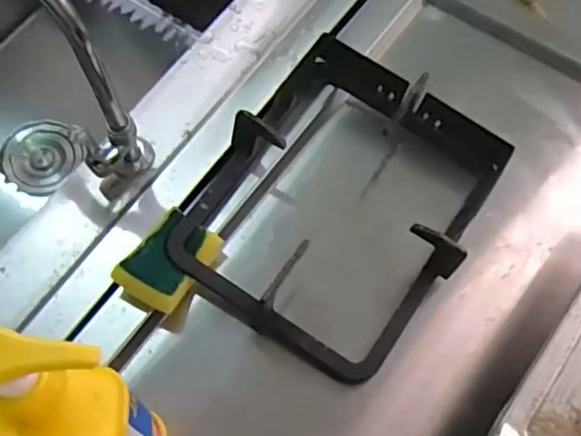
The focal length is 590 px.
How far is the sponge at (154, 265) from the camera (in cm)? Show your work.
Endpoints: (207, 230), (134, 305)
Physical size ≈ 9.6 cm
Apparent size = √((207 - 134)² + (305 - 230)²) = 105 px
Distance = focal length · physical size / apparent size = 590 · 9.6 / 105 = 53.9 cm
